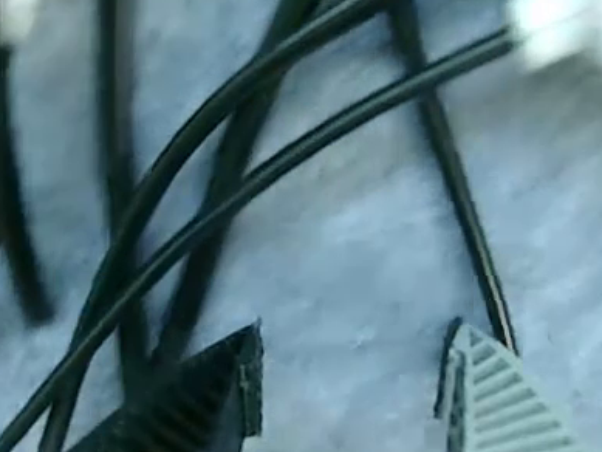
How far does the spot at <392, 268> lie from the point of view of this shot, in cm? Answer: The depth is 16.2 cm.
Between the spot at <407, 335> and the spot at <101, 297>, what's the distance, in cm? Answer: Somewhere around 7.1 cm.
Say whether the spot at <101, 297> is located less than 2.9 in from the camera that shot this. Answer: No
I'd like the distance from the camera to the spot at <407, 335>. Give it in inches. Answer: Its depth is about 6.5 in.
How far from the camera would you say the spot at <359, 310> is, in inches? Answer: Estimated at 6.5 in.
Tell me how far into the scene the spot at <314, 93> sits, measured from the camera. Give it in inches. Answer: Close to 5.9 in.
